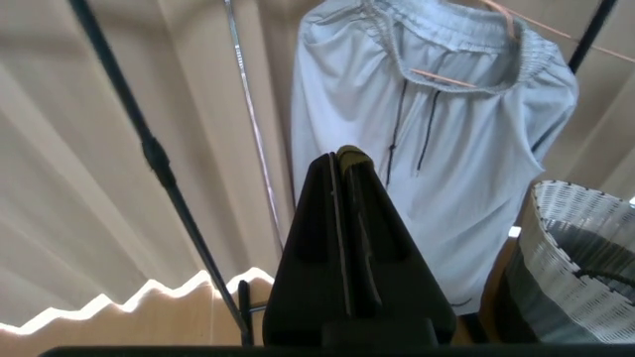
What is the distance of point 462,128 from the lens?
503mm

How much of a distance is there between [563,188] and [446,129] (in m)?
0.680

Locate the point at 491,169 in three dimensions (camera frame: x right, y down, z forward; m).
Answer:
(0.275, -0.013, 0.509)

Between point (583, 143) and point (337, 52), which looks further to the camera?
point (583, 143)

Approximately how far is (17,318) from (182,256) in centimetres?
61.2

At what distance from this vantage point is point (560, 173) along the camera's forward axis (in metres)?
1.085

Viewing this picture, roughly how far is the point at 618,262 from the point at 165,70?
4.282ft

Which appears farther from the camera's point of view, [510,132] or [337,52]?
[337,52]

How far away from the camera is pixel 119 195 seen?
0.834 metres

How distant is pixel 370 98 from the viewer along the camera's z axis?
1.942 ft

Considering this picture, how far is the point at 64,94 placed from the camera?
0.630 metres

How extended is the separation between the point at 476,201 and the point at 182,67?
627mm

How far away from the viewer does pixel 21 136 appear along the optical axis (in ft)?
2.241

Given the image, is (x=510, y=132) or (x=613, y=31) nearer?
(x=510, y=132)

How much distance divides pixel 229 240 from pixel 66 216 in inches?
18.17

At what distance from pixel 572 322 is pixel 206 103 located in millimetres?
1005

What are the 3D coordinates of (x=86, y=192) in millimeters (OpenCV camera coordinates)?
(-571, 39, 809)

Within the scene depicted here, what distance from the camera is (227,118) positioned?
736mm

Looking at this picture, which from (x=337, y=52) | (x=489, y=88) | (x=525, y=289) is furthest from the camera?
(x=525, y=289)

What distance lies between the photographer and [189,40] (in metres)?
0.615

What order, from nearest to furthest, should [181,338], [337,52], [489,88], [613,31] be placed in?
[489,88]
[337,52]
[613,31]
[181,338]

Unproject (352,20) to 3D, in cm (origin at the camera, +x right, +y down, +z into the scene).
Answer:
(5.9, -24.9, 51.7)

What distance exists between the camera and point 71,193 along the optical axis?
0.843 m
